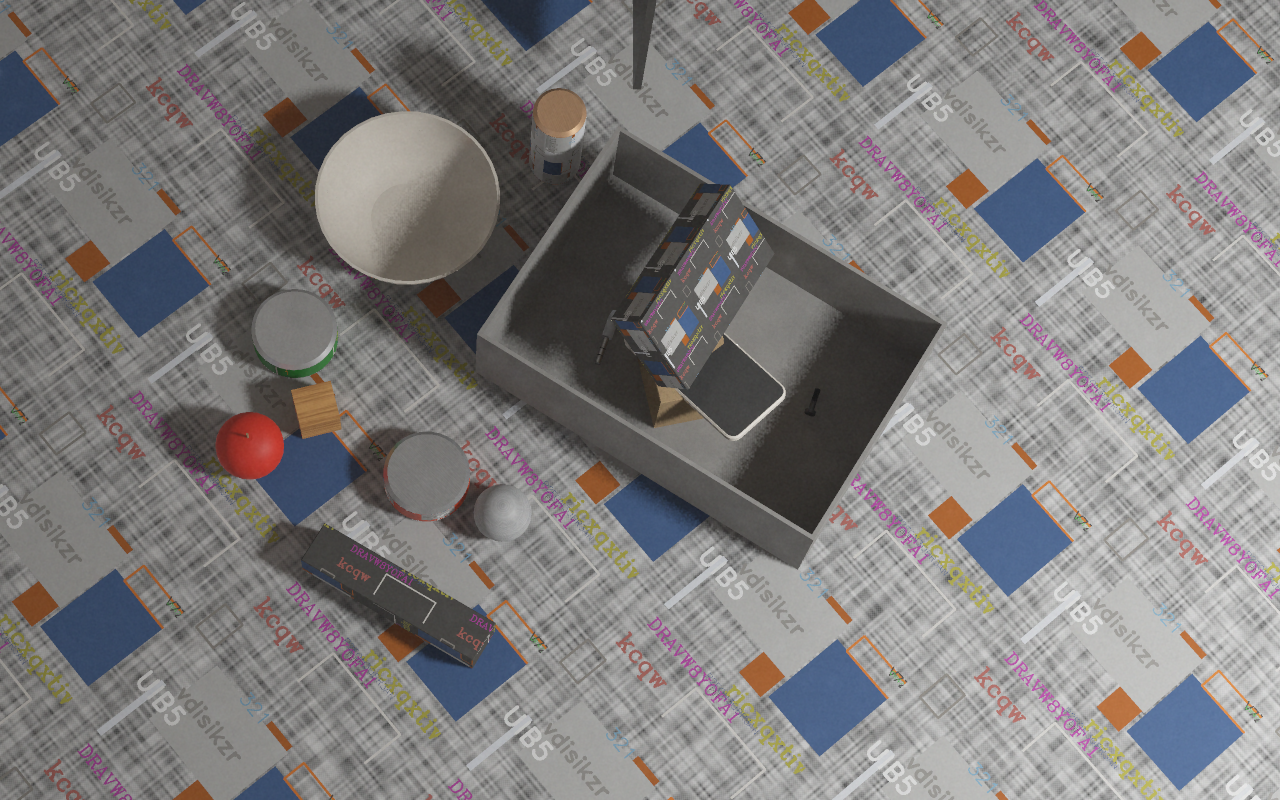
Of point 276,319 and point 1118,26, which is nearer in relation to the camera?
point 276,319

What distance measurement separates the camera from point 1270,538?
2790 millimetres

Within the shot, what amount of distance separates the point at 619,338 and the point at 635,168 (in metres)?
0.173

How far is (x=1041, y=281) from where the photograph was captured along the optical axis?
9.362ft

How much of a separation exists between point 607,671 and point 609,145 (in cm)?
51.9

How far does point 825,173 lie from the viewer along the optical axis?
9.423 feet

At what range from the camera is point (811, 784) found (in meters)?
2.684

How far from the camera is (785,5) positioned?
2.925 metres

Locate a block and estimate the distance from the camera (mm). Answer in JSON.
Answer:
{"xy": [316, 409], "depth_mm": 2718}

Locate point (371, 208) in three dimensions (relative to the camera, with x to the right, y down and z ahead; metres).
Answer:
(-0.274, -0.196, 2.821)

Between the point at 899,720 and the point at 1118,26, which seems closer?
the point at 899,720

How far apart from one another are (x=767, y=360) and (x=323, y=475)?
1.517 feet

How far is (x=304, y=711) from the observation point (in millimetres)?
2670

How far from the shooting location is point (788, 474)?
2771 mm

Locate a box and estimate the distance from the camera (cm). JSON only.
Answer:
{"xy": [693, 286], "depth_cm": 264.6}

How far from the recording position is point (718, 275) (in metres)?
2.672

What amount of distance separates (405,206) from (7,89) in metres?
0.427

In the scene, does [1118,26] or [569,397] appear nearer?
[569,397]

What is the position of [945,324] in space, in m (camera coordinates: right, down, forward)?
(0.299, -0.074, 2.705)
